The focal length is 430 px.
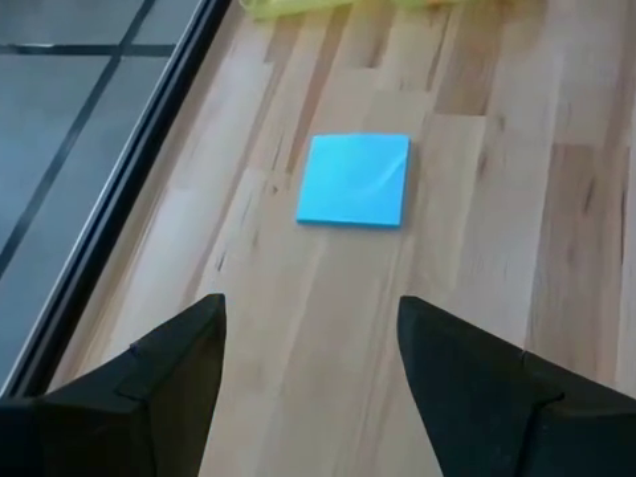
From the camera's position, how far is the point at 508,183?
0.988 ft

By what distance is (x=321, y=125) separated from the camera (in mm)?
359

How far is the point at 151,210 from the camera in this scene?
0.365 m

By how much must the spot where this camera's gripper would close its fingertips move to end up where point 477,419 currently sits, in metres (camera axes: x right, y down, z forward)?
(0.026, 0.011, -0.035)

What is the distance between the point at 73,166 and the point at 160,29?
78.6 cm

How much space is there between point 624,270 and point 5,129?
244.4 centimetres

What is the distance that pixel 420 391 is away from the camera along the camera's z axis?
0.095 metres

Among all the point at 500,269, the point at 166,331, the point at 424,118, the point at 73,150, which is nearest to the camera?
the point at 166,331

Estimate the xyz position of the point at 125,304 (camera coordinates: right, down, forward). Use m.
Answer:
(-0.154, 0.052, 0.331)

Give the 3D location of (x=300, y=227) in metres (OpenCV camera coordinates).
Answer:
(-0.014, -0.008, 0.324)

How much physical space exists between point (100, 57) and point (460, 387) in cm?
239.7

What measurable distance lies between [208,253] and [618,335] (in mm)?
268

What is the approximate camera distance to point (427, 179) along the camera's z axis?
316 millimetres

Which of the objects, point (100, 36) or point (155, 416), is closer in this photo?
point (155, 416)

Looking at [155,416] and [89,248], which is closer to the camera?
[155,416]

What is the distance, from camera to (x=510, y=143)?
31.3 centimetres

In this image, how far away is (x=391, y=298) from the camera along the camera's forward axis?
28.6 centimetres

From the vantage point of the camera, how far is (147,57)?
1919 millimetres

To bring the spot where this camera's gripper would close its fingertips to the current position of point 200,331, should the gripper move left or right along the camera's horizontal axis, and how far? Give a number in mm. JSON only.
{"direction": "left", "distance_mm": 23}

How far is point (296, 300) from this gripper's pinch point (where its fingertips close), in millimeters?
193

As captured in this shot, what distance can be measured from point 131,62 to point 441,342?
2.211m

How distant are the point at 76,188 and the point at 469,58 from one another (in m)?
1.722

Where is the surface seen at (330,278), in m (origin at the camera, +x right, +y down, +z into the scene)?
(0.008, 0.028, 0.302)

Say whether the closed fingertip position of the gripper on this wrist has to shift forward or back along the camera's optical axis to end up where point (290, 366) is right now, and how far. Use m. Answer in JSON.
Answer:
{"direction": "forward", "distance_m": 0.172}

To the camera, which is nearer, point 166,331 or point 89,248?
point 166,331

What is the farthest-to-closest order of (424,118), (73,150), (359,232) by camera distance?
(73,150) → (424,118) → (359,232)

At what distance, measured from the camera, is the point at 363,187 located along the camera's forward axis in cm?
31.7
